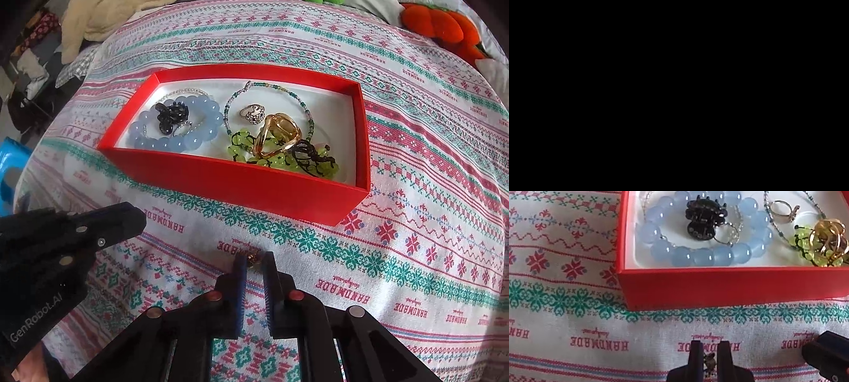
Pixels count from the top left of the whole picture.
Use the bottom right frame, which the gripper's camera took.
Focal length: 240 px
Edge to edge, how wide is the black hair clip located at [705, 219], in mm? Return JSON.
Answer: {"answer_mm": 23}
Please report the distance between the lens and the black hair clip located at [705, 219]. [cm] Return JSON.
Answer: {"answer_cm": 13.1}
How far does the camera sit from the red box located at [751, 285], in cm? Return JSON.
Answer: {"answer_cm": 12.8}
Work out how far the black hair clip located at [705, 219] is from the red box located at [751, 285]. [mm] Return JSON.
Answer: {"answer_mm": 44}
